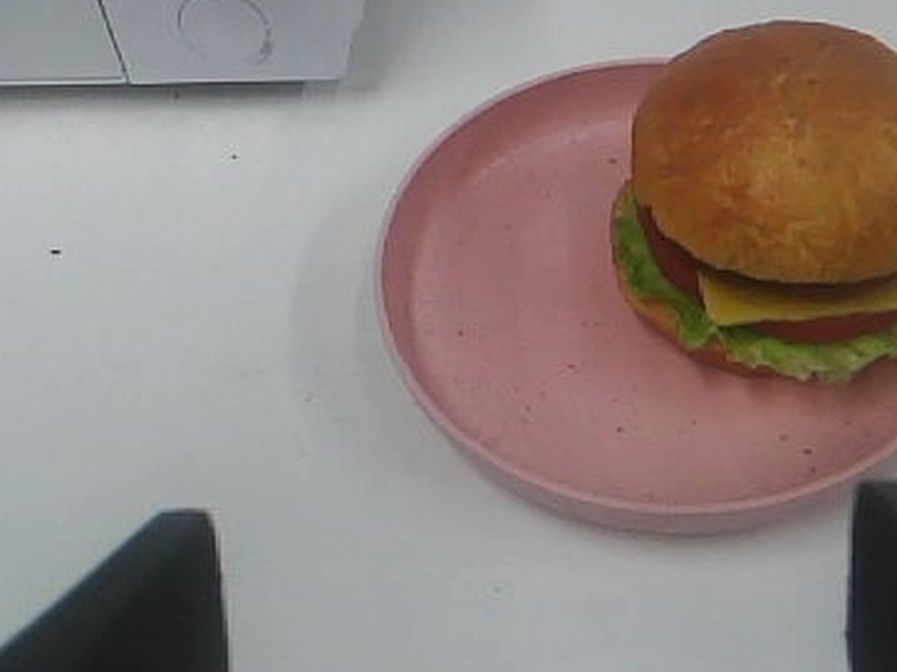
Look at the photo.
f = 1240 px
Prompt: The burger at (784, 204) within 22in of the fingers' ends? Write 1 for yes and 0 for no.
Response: 1

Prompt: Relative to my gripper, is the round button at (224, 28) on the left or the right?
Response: Left

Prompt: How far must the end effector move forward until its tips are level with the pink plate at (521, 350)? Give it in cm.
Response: Around 30.7cm

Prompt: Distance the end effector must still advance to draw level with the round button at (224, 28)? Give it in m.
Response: Around 0.398m

